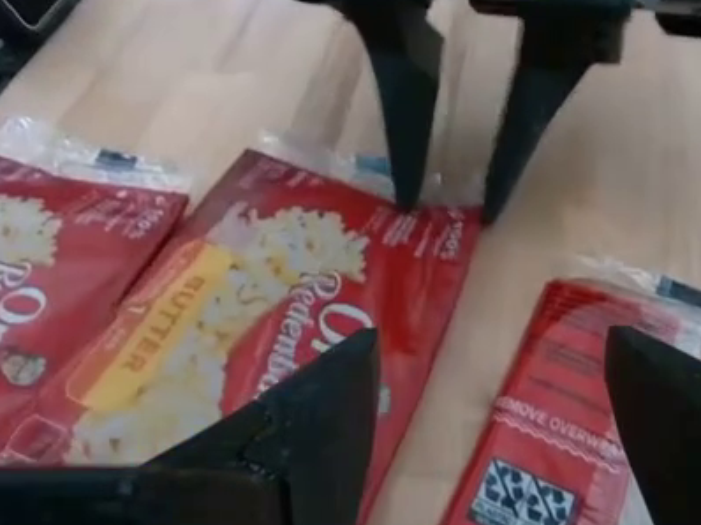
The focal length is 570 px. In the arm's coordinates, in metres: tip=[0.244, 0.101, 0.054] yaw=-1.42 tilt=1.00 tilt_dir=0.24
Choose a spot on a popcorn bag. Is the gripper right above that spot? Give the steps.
Popcorn bag: pixel (548, 502)
Where the gripper would land: (504, 434)
Offset right in the picture ≈ 0.009 m
Offset up in the picture ≈ -0.016 m
Picture right, in the arm's axes = (cos(yaw), sin(yaw)) = (cos(-1.42), sin(-1.42)) = (0.150, -0.989)
Picture up, in the arm's axes = (-sin(yaw), cos(yaw)) = (0.989, 0.150)
Move = offset right * picture right + offset up * picture up = 0.009 * (0.150, -0.989) + (-0.016) * (0.989, 0.150) = (-0.014, -0.011) m
New position = tip + move = (0.244, 0.101) + (-0.014, -0.011) = (0.230, 0.090) m
Length of the move = sqrt((-0.014)^2 + (-0.011)^2) = 0.018 m
Lined up (within 0.02 m)? 0.018 < 0.02, so yes
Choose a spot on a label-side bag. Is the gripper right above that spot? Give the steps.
Label-side bag: pixel (4, 272)
Where the gripper would land: (504, 434)
Offset right in the picture ≈ -0.166 m
Offset up in the picture ≈ 0.060 m
Picture right, in the arm's axes = (cos(yaw), sin(yaw)) = (cos(-1.42), sin(-1.42)) = (0.150, -0.989)
Picture up, in the arm's axes = (-sin(yaw), cos(yaw)) = (0.989, 0.150)
Move = offset right * picture right + offset up * picture up = -0.166 * (0.150, -0.989) + 0.060 * (0.989, 0.150) = (0.034, 0.173) m
New position = tip + move = (0.244, 0.101) + (0.034, 0.173) = (0.278, 0.274) m
Length of the move = sqrt(0.034^2 + 0.173^2) = 0.176 m
Lined up (within 0.02 m)? 0.176 >= 0.02, so no
